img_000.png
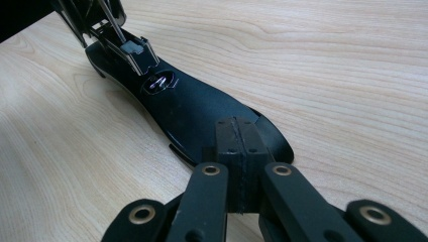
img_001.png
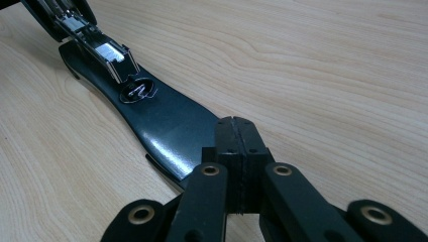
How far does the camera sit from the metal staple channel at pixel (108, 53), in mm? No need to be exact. It's 160 millimeters away.
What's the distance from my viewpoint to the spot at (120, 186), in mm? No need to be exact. Roughly 135 millimeters from the viewpoint.
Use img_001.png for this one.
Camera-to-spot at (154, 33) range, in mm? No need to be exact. Around 252 millimeters.
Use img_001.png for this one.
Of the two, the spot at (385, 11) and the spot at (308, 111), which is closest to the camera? The spot at (308, 111), I think.
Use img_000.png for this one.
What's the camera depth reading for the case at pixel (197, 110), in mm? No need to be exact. Approximately 134 millimeters.
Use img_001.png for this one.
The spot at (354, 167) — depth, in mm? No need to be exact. The spot at (354, 167) sits about 123 millimeters away.
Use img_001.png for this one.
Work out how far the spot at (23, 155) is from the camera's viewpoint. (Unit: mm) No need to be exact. Its depth is about 161 millimeters.
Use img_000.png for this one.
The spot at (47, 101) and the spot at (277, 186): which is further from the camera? The spot at (47, 101), it's more distant.
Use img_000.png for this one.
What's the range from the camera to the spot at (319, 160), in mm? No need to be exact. Somewhere near 115 millimeters.
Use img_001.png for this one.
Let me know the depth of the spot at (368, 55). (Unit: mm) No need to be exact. About 180 millimeters.
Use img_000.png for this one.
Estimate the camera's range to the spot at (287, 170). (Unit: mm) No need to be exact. Around 70 millimeters.
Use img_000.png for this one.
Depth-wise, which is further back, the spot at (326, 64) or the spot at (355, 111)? Probably the spot at (326, 64).
